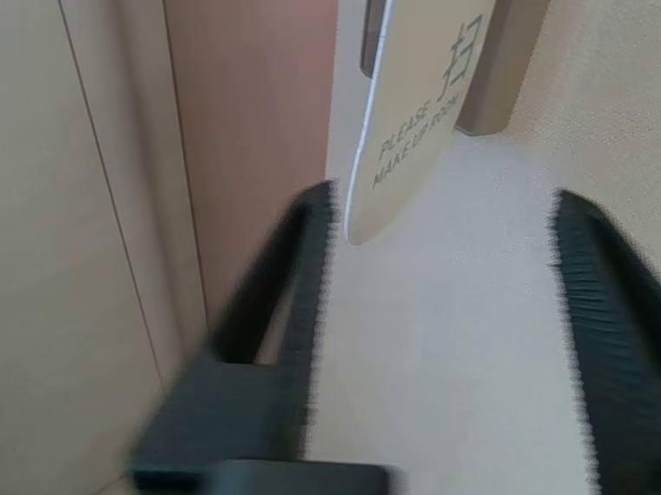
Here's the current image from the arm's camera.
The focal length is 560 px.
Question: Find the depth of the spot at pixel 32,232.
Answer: I'd say 22.8 in.

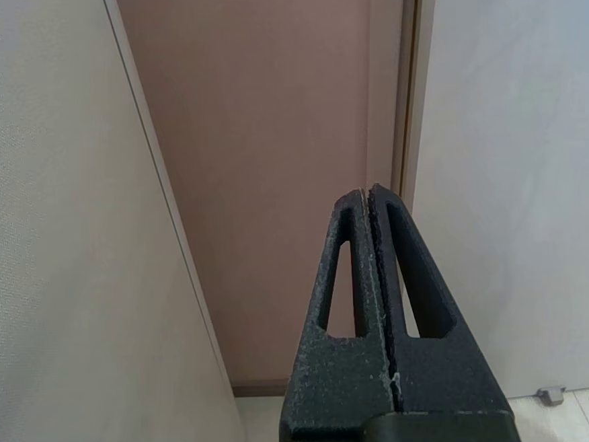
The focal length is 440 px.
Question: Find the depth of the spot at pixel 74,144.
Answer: I'd say 13.0 in.

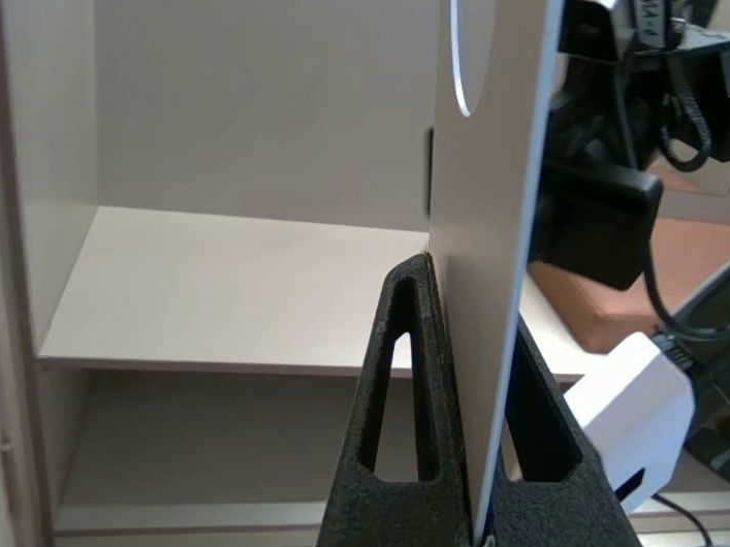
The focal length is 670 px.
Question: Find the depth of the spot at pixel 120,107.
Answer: I'd say 48.4 in.

